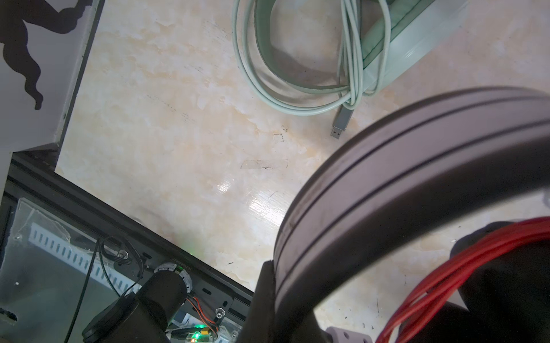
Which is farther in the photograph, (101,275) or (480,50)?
(101,275)

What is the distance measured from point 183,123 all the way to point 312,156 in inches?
7.51

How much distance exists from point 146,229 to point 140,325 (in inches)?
6.03

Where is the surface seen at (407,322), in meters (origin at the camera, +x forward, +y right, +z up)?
(0.131, 0.088, -0.102)

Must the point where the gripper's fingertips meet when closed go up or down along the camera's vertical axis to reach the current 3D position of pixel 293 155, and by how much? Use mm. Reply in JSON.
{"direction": "up", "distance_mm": 60}

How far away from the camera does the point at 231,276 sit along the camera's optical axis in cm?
31.6

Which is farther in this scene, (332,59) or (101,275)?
(101,275)

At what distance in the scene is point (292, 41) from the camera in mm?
247

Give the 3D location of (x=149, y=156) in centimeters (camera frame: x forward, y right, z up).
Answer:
(29.0, -19.4, 0.9)

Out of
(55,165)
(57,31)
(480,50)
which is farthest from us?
(55,165)

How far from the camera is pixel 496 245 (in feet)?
0.369

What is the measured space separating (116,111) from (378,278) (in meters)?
0.458

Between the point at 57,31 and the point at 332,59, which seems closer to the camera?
the point at 332,59

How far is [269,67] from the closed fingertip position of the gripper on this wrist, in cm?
19.0

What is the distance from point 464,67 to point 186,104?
1.194 feet

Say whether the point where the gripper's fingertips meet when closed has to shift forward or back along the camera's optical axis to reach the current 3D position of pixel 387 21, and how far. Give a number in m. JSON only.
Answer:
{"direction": "forward", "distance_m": 0.058}

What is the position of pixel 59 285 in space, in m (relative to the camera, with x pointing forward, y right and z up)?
(0.342, -0.389, -0.205)

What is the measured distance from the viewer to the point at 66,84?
1.052 ft

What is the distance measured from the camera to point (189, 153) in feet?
0.934

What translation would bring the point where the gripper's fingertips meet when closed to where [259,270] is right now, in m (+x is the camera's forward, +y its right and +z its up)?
(0.215, -0.030, -0.111)

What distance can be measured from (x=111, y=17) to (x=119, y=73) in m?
0.068

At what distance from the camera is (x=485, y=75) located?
0.777ft

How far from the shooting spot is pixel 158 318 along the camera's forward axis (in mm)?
209

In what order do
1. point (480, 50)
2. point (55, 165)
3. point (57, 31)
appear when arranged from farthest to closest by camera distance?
point (55, 165), point (57, 31), point (480, 50)

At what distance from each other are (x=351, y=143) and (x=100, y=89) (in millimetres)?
367

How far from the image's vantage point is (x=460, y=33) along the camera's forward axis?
231 millimetres

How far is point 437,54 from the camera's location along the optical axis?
0.778 feet
